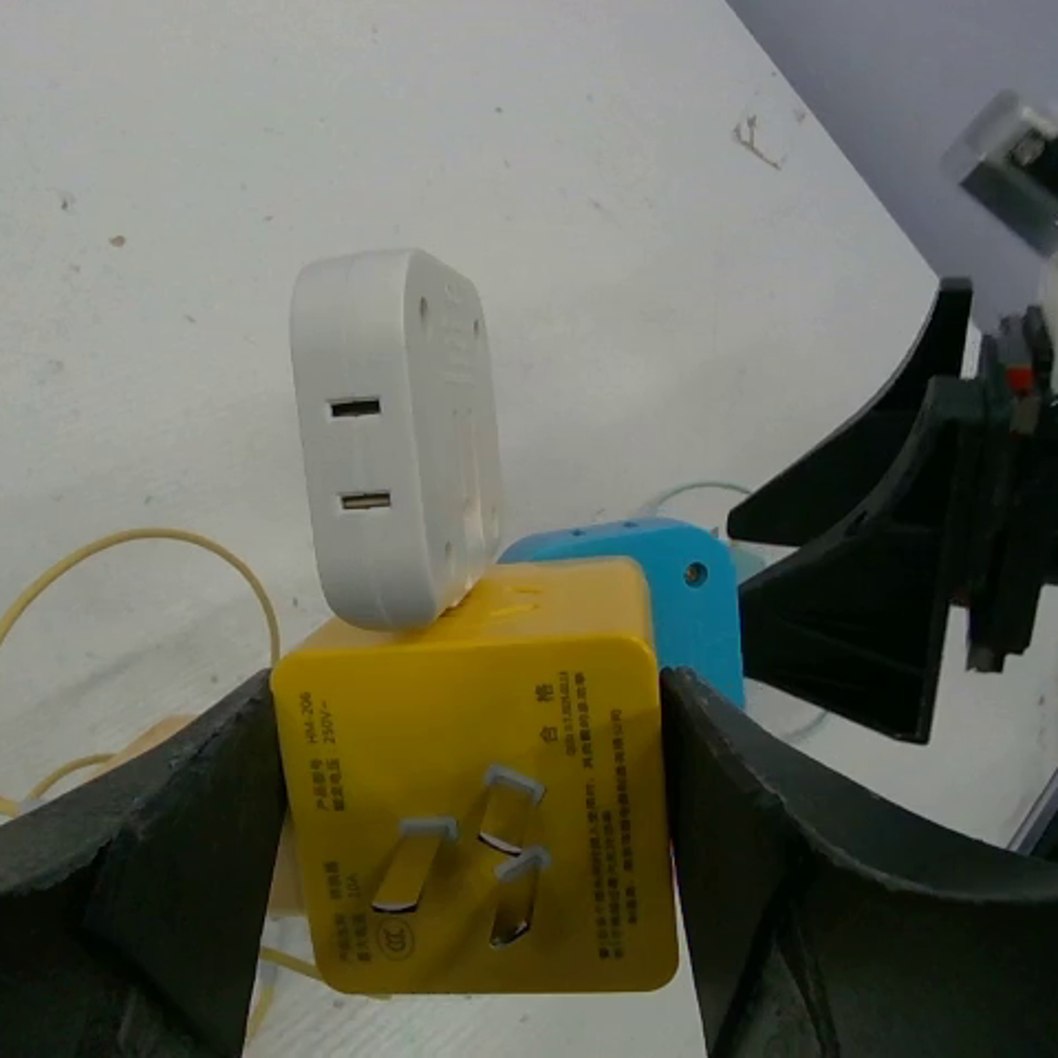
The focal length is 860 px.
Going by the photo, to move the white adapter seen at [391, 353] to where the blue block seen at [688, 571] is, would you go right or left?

right

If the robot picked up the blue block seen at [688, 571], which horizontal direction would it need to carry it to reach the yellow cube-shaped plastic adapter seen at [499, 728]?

left

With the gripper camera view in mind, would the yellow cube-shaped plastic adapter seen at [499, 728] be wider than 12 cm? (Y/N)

N

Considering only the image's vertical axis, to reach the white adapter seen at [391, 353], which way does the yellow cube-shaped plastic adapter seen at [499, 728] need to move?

up

